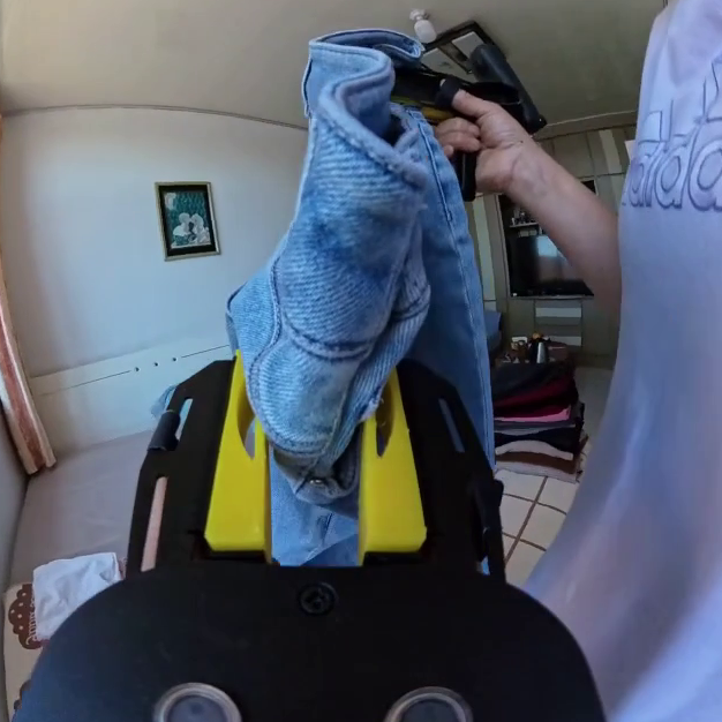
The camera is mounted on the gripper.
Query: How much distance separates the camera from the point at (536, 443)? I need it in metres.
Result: 1.24
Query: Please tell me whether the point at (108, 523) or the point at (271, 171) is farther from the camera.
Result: point at (271, 171)
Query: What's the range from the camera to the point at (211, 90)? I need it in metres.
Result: 2.15
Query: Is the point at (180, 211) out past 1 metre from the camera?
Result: yes
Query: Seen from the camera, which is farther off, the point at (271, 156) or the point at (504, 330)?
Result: point at (504, 330)
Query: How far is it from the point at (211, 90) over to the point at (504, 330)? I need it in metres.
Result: 4.86
